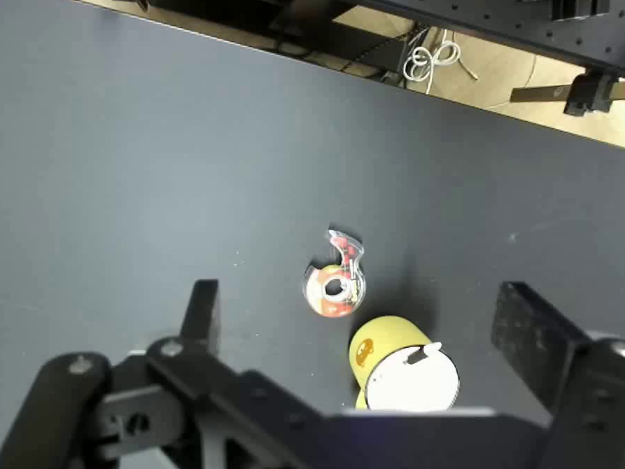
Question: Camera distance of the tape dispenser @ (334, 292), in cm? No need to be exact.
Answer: 56 centimetres.

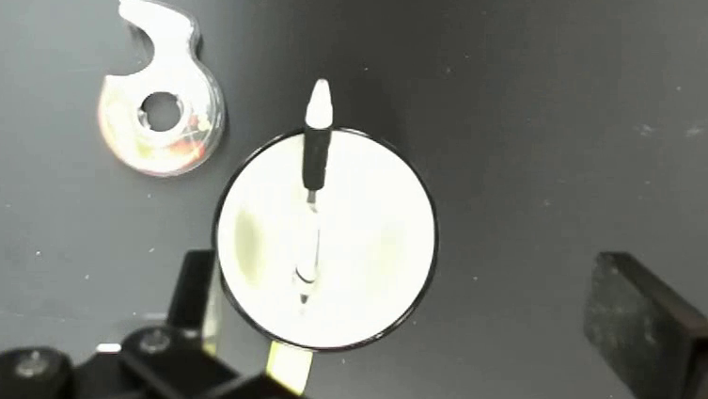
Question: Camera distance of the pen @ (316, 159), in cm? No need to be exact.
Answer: 29 centimetres.

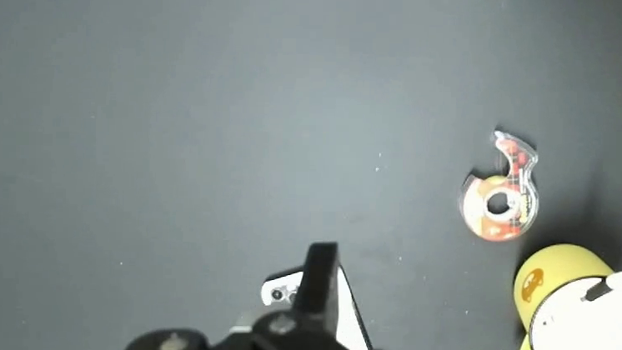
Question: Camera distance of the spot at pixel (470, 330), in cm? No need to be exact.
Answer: 55 centimetres.

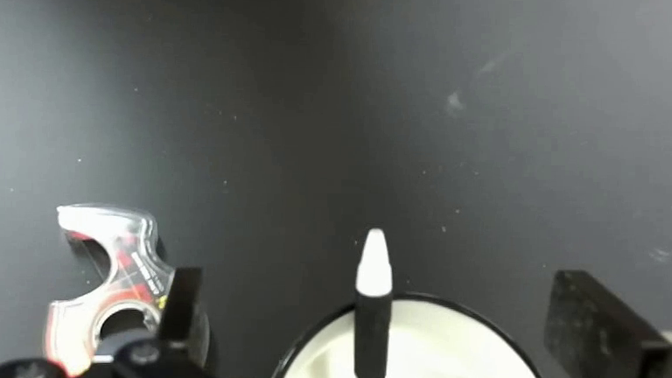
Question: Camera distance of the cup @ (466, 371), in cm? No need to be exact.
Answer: 21 centimetres.

